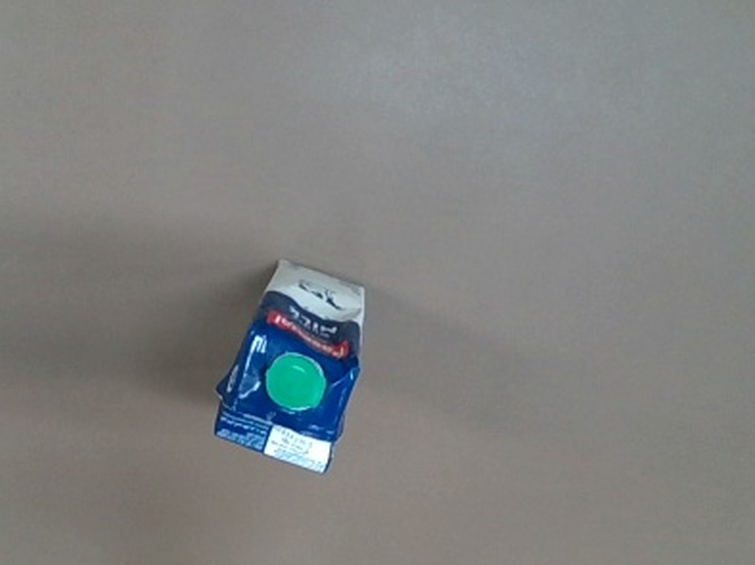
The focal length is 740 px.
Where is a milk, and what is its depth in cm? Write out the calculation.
Pixel: (292, 374)
Edge pixels: (242, 345), (352, 384)
Size in the image = √((352 − 242)² + (384 − 345)²) = 117 px
True size ≈ 7.0 cm
Depth = focal length × true size / size in the image = 740 × 7.0 / 117 = 44.3 cm
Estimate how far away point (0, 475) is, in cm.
68.7
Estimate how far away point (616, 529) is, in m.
0.660
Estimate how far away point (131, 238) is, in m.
0.625
